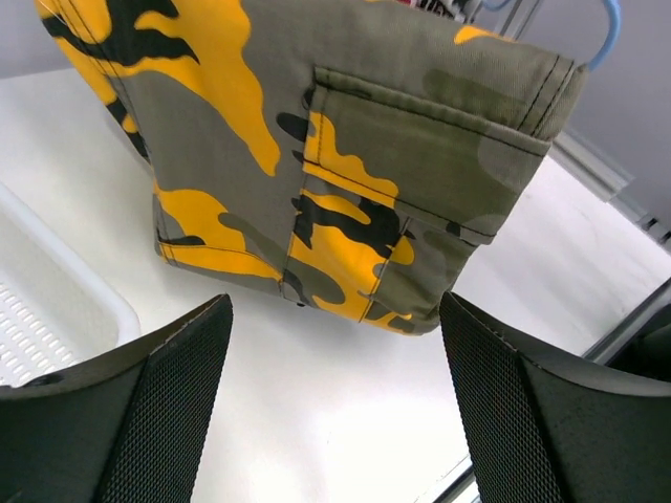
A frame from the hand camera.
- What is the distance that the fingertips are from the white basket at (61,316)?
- Measured at the fingertips, my distance to the white basket at (61,316) is 13.4 inches.
